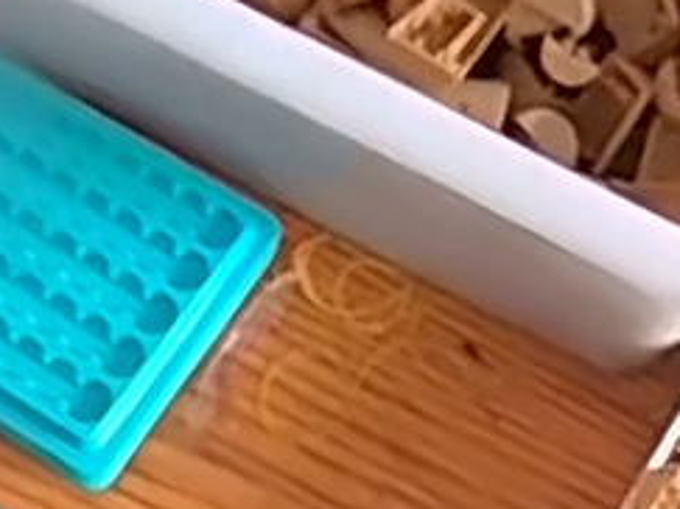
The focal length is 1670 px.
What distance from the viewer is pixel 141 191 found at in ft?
1.571

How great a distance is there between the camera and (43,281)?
0.466 m

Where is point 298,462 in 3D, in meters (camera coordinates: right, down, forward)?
(-0.012, 0.060, 0.474)

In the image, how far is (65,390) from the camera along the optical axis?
452 mm

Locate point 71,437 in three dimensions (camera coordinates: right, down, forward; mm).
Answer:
(-73, 50, 447)

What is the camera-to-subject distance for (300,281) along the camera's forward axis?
0.496m

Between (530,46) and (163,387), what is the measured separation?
0.136m

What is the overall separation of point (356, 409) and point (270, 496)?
0.035 metres

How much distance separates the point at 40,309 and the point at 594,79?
0.533ft

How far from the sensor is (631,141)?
441 millimetres

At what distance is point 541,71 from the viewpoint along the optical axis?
0.440 m

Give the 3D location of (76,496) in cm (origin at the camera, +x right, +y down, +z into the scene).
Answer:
(-7.4, 6.8, 46.2)

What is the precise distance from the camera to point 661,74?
0.436 meters

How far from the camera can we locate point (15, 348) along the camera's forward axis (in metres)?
0.457

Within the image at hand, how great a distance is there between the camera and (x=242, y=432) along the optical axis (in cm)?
47.9
